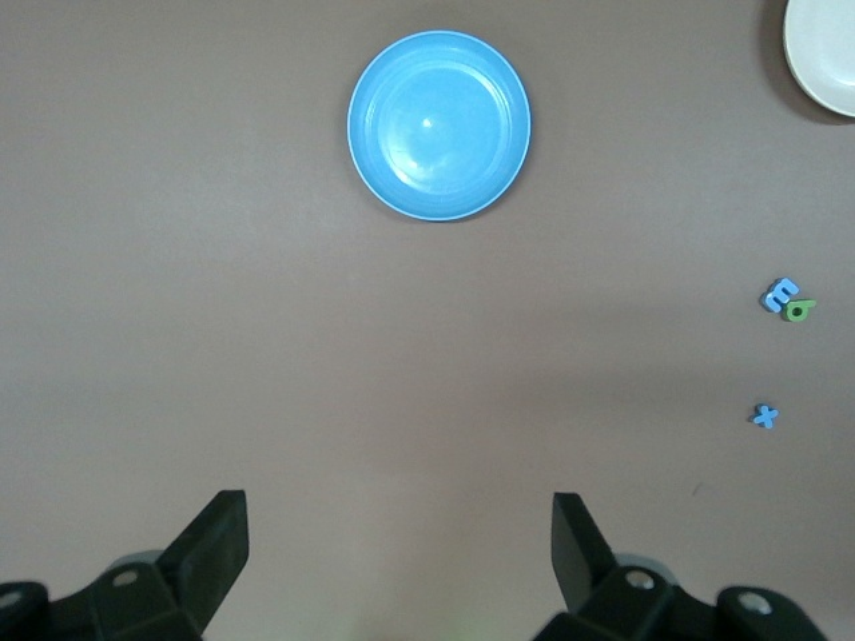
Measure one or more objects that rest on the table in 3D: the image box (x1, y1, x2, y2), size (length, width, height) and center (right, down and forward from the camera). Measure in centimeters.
- blue plate: [347, 31, 530, 220], [19.5, 19.4, 2.0], [1.2, -21.2, 57.5] cm

